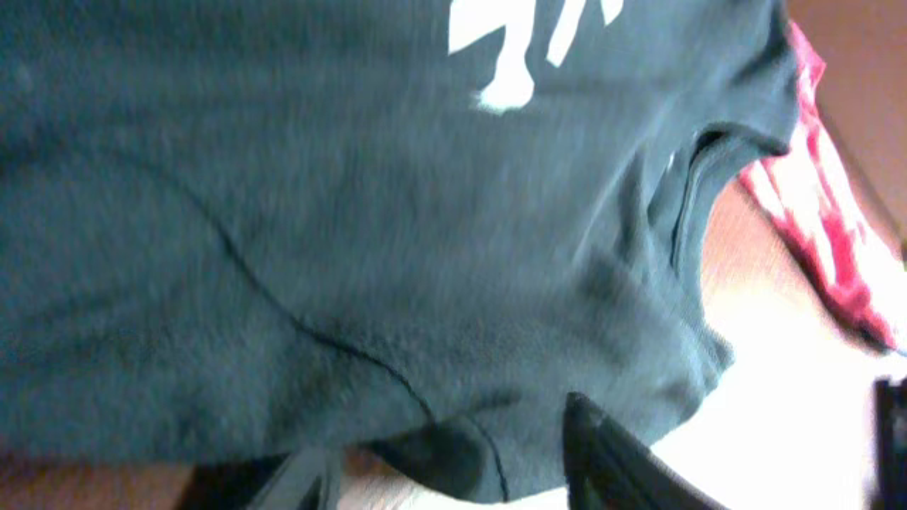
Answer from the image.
The gripper should point straight at the grey cotton garment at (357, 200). How far must it move in each in-plane direction?
(A) left 20 mm, then up 39 mm
(B) right 20 mm, then up 39 mm
(C) left 20 mm, then down 39 mm
(D) right 20 mm, then down 39 mm
Answer: A
How far away from the viewer does the grey cotton garment sit?
(A) 100 mm
(B) 68 mm
(C) 46 mm
Answer: A
